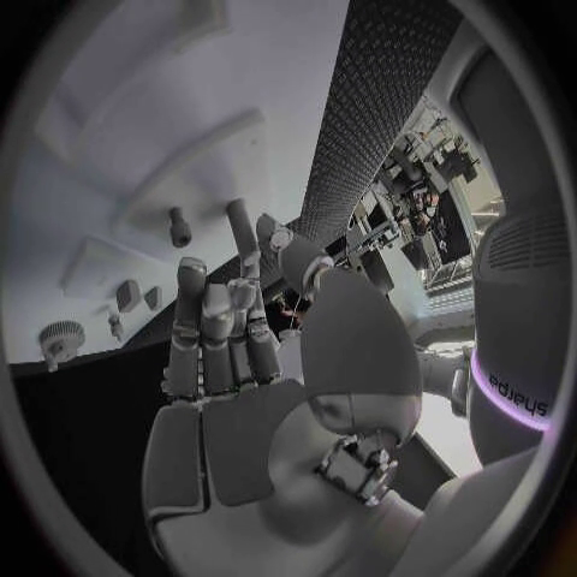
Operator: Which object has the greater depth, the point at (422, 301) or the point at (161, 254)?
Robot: point at (422, 301)
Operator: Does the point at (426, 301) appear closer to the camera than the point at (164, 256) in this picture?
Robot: No
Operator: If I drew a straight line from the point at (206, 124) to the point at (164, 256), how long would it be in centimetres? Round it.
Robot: 10
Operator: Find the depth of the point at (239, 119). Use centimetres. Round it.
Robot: 7
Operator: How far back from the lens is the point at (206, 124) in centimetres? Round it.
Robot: 6
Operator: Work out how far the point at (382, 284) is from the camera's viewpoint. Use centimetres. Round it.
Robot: 116
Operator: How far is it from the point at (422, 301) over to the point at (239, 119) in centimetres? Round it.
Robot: 403
